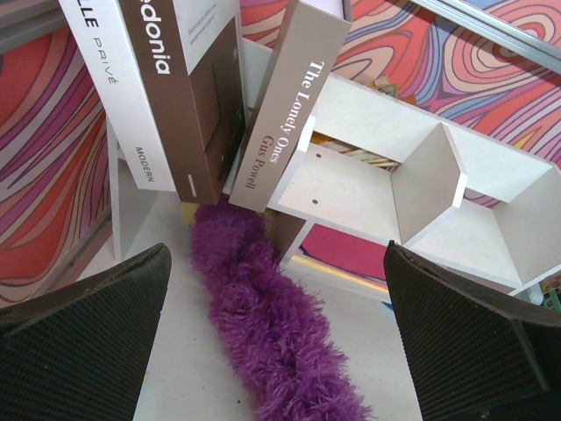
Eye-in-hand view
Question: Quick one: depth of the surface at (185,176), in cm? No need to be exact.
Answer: About 34 centimeters

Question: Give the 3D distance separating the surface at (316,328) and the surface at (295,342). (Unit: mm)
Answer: About 31 millimeters

